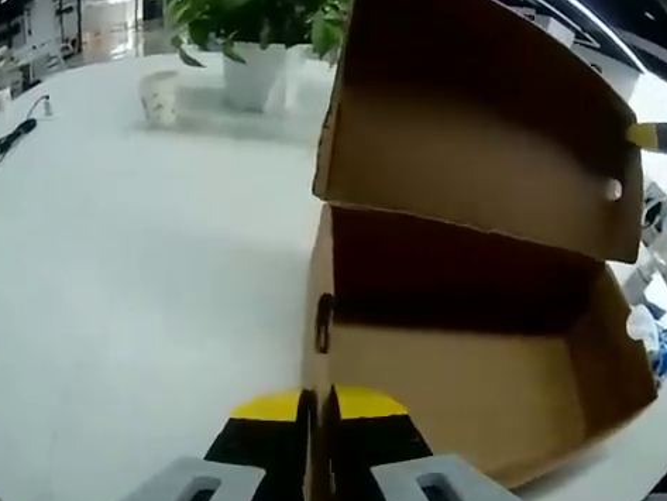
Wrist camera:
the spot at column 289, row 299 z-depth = 0.226 m
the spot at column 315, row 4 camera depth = 0.335 m
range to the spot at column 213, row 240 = 0.251 m
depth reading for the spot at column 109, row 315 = 0.179 m
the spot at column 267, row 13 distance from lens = 0.316 m
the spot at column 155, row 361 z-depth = 0.167 m
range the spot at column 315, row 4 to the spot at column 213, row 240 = 0.378 m
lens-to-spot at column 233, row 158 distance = 0.349 m
